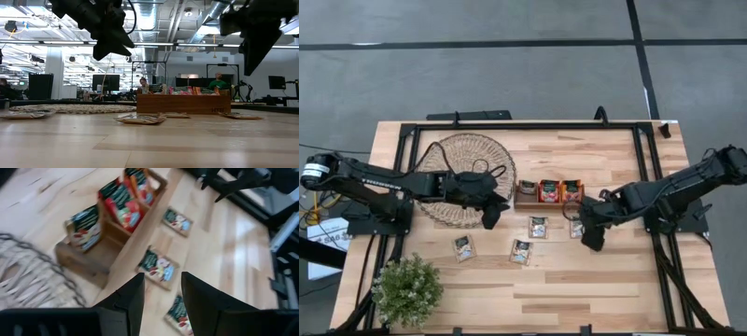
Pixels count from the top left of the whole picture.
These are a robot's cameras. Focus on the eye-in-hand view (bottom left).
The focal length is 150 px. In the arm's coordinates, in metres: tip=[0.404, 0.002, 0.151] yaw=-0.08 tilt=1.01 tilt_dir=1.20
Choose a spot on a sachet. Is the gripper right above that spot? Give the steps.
Sachet: pixel (157, 267)
Spot straight below the gripper: (115, 318)
Offset right in the image ≈ 0.063 m
Offset up in the image ≈ 0.092 m
Image right, in the arm's axes = (cos(yaw), sin(yaw)) = (cos(-0.08), sin(-0.08)) = (0.997, -0.080)
Image up, in the arm's axes = (-sin(yaw), cos(yaw)) = (0.080, 0.997)
Move = offset right * image right + offset up * image up = 0.063 * (0.997, -0.080) + 0.092 * (0.080, 0.997) = (0.070, 0.087) m
New position = tip + move = (0.404, 0.002) + (0.070, 0.087) = (0.474, 0.089) m
Length of the move = sqrt(0.070^2 + 0.087^2) = 0.112 m
Lined up (within 0.02 m)? 0.112 >= 0.02, so no
